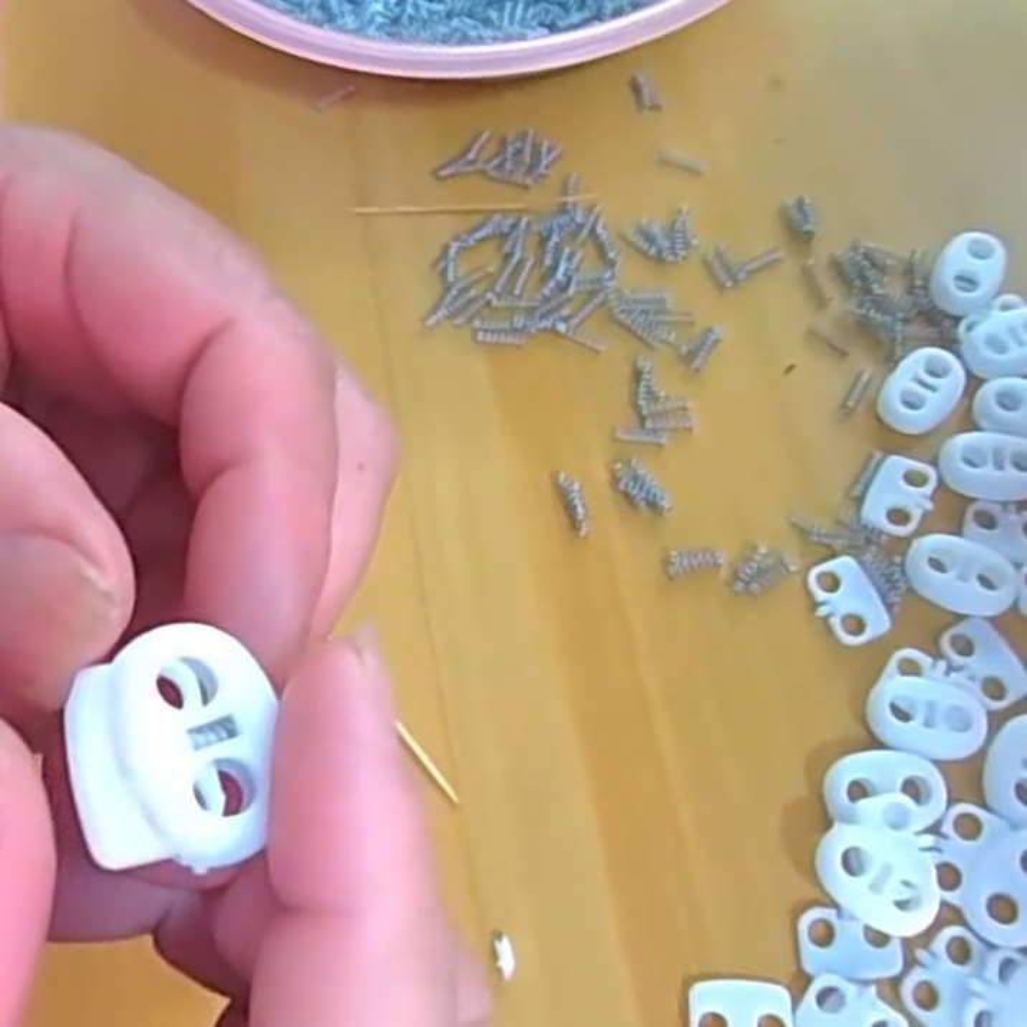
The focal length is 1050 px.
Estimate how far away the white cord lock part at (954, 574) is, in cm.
21.6
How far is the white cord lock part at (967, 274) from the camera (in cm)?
24.3
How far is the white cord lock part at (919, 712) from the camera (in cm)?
20.4
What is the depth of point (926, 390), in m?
0.230
